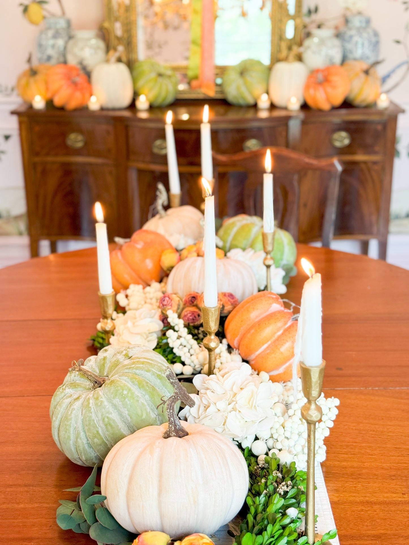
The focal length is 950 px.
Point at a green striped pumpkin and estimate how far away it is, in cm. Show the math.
Location: (108, 402)
Edge pixels: (57, 446), (161, 356)
Apparent size = √((161 − 57)² + (446 − 356)²) = 138 px
Actual size ≈ 18.6 cm
Depth = focal length × actual size / apparent size = 950 × 18.6 / 138 = 128.0 cm
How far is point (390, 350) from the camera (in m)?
1.691
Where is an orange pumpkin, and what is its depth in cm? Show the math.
Location: (263, 334)
Edge pixels: (248, 298), (284, 380)
Apparent size = √((284 − 248)² + (380 − 298)²) = 90 px
Actual size ≈ 14.3 cm
Depth = focal length × actual size / apparent size = 950 × 14.3 / 90 = 150.9 cm
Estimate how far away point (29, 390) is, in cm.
156.1
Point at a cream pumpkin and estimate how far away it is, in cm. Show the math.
Location: (174, 477)
Edge pixels: (101, 480), (248, 474)
Apparent size = √((248 − 101)² + (480 − 474)²) = 147 px
Actual size ≈ 17.8 cm
Depth = focal length × actual size / apparent size = 950 × 17.8 / 147 = 115.0 cm
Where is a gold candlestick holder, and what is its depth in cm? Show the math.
Location: (211, 331)
Edge pixels: (210, 307), (210, 374)
Apparent size = 374 − 307 = 67 px
Actual size ≈ 9.9 cm
Depth = focal length × actual size / apparent size = 950 × 9.9 / 67 = 140.4 cm
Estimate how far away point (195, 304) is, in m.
1.641
